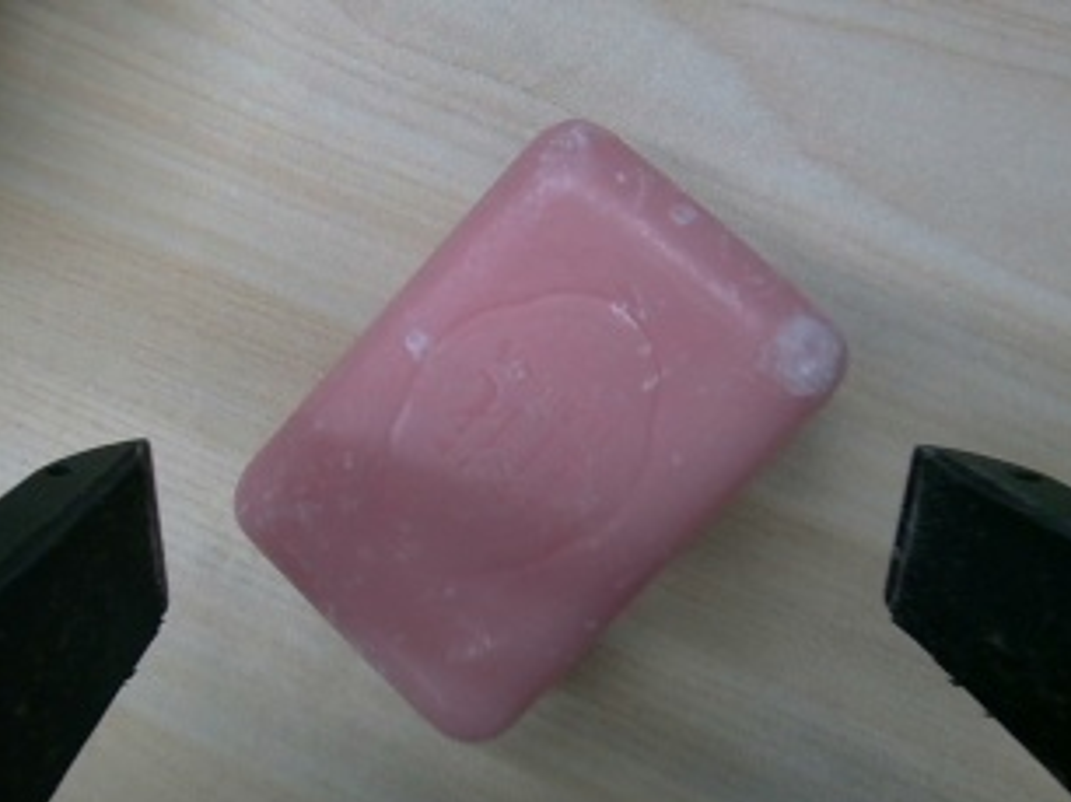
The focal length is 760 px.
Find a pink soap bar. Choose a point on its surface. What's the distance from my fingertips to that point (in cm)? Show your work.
Where the fingertips would meet: pixel (513, 464), depth ≈ 11.2 cm
Pink soap bar: pixel (537, 422), depth ≈ 10.1 cm
Forward = object depth − fingertip depth = 10.1 − 11.2 = -1.1 cm
Right of the fingertips ≈ 0.2 cm
Down from the fingertips ≈ -0.6 cm
Straight-line distance = √(forward² + right² + down²) = √((-1.1)² + 0.2² + (-0.6)²) = 1.3 cm
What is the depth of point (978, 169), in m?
0.12
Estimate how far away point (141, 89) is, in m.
0.14
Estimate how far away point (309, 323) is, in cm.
13.6
